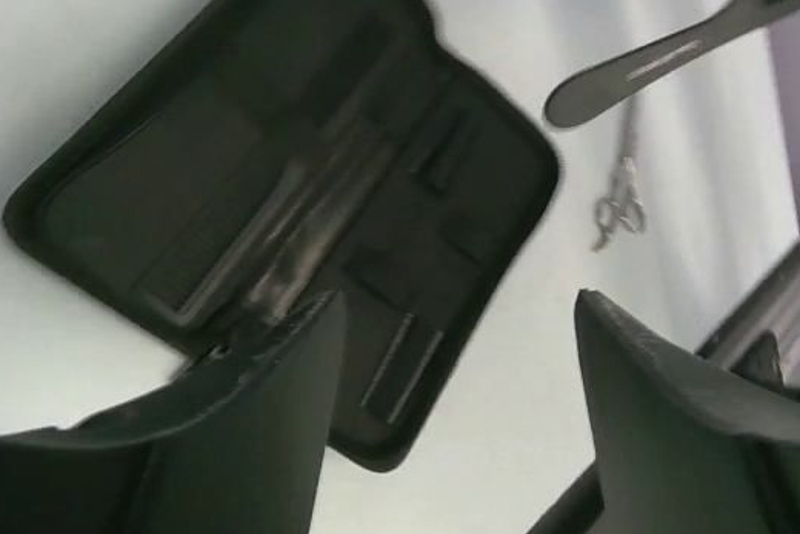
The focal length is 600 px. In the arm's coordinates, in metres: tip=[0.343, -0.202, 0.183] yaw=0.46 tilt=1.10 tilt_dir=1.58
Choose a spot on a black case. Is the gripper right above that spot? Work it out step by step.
Black case: at (300, 148)
Where the gripper would land: (231, 276)
Offset right in the picture ≈ 0.033 m
Offset up in the picture ≈ 0.062 m
Picture right, in the arm's axes = (cos(yaw), sin(yaw)) = (cos(0.46), sin(0.46)) = (0.896, 0.444)
Picture up, in the arm's axes = (-sin(yaw), cos(yaw)) = (-0.444, 0.896)
Move = offset right × picture right + offset up × picture up = 0.033 × (0.896, 0.444) + 0.062 × (-0.444, 0.896) = (0.002, 0.070) m
New position = tip + move = (0.343, -0.202) + (0.002, 0.070) = (0.345, -0.132) m
Length of the move = √(0.002² + 0.070²) = 0.070 m
Lined up (within 0.02 m)? 0.070 ≥ 0.02, so no
